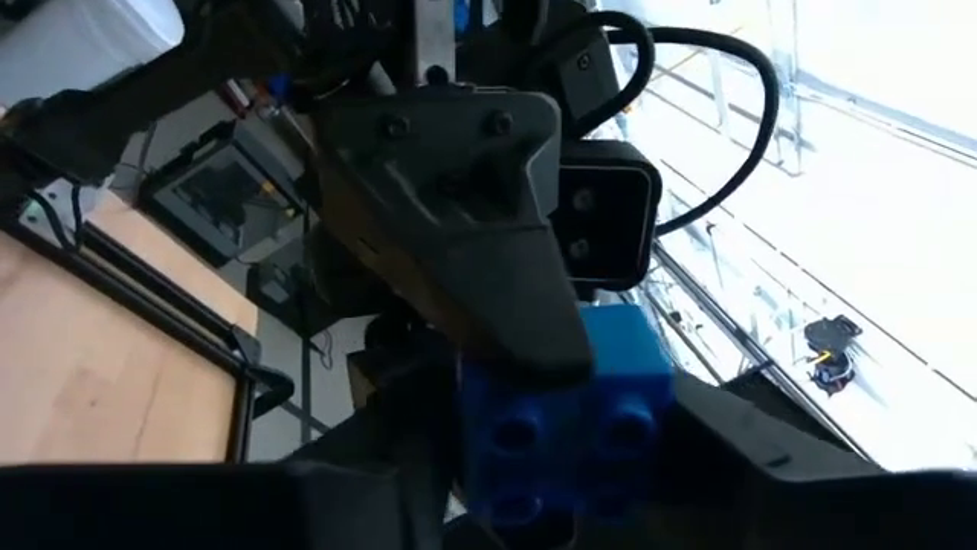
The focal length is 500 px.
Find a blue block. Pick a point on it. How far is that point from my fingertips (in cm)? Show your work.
Where the fingertips would meet: at (539, 364), depth ≈ 10.9 cm
Blue block: at (557, 443), depth ≈ 7.9 cm
Ahead = object depth − fingertip depth = 7.9 − 10.9 = -3.0 cm
Right of the fingertips ≈ 0.0 cm
Down from the fingertips ≈ 0.8 cm
Total distance = √(ahead² + right² + down²) = √((-3.0)² + 0.0² + 0.8²) = 3.1 cm
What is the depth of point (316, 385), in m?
2.613
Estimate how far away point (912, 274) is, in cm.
266.8
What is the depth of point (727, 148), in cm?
339.6
